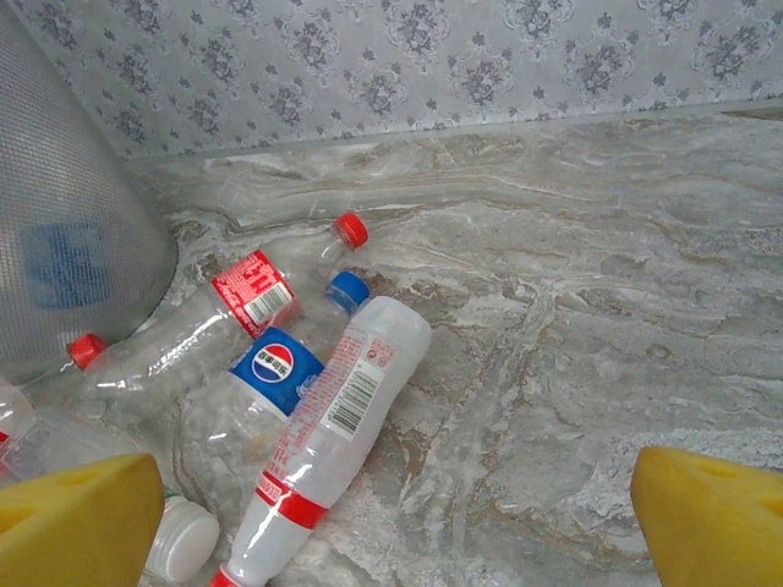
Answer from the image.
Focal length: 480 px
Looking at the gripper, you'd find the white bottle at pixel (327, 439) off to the left in this shot.
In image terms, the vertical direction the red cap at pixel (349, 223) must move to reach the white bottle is down.
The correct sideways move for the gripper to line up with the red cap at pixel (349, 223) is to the left.
